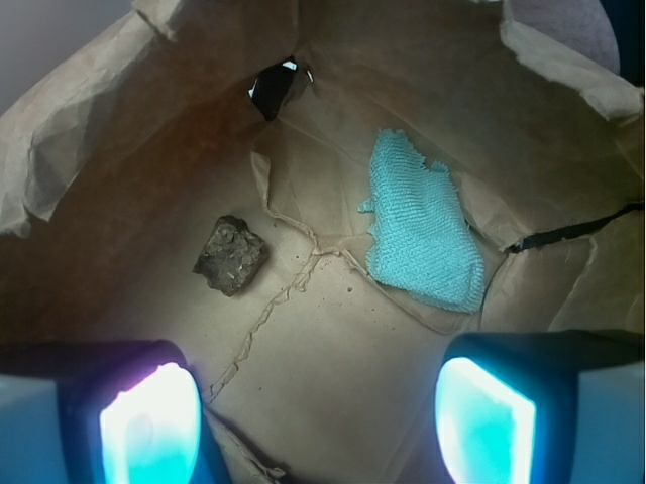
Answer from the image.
Prompt: At what distance from the camera does the blue cloth @ (422, 223) appear, in metres? Just the number.
Response: 0.163

Prompt: How far does pixel (442, 179) sit from the blue cloth @ (422, 223), in metres? Just the number.
Response: 0.035

Prompt: please estimate depth for pixel (354, 180)
Report lengths in metres. Just the number.
Response: 0.199

Prompt: Pixel (567, 213) is how far from pixel (149, 293), in metres? Just the number.
Response: 0.214

Prompt: Tell me whether pixel (149, 293) is closer to the camera than pixel (413, 233). Answer yes or no.
Response: No

Prompt: Tell me the distance from the camera to pixel (567, 213). Report lengths in metres. Just the number.
Response: 0.142

Prompt: i need the depth for pixel (134, 171)
Report lengths in metres. Just the number.
Response: 0.152

Prompt: How much is the distance from pixel (134, 171) to pixel (413, 233), in metres? Just the number.
Response: 0.135

